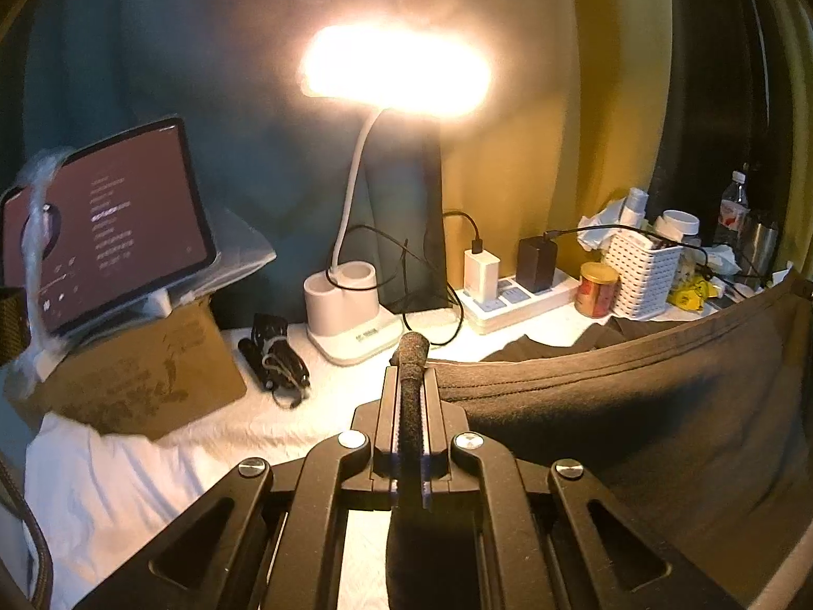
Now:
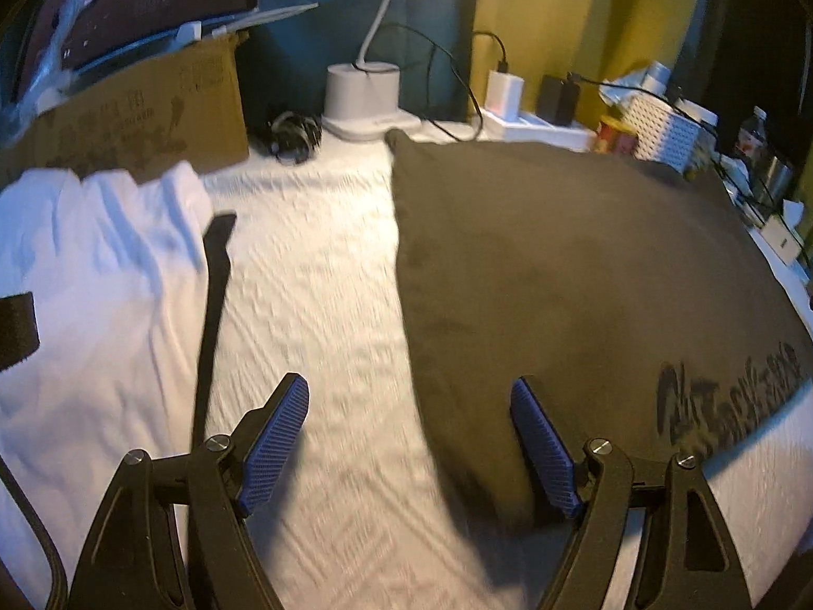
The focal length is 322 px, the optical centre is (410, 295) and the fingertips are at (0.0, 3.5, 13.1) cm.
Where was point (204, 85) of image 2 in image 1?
[189, 346]
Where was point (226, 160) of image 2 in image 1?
[228, 398]
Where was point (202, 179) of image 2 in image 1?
[211, 430]
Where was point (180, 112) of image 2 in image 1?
[174, 370]
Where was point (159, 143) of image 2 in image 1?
[162, 394]
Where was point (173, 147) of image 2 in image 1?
[176, 396]
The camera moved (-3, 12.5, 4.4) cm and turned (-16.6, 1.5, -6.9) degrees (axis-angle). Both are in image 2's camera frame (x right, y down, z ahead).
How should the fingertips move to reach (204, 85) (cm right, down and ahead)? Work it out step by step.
Match in image 1: (189, 346)
Lens distortion: too large to triangulate
Estimated depth: about 17.9 cm
Right of the camera: about -16.7 cm
Down from the camera: about -17.1 cm
Offset = (right, down, depth) - fingertips = (-16.7, -17.1, 17.9) - (0.0, 3.5, 13.1) = (-16.7, -20.6, 4.8) cm
If I closed now, would that point be between the fingertips? no
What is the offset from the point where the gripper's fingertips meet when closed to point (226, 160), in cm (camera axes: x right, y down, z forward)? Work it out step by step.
Match in image 1: (228, 398)
Lens distortion: too large to triangulate
Estimated depth: about 24.7 cm
Right of the camera: about -17.3 cm
Down from the camera: about -12.7 cm
Offset = (right, down, depth) - fingertips = (-17.3, -12.7, 24.7) - (0.0, 3.5, 13.1) = (-17.3, -16.2, 11.6) cm
If I closed now, would that point be between the fingertips? no
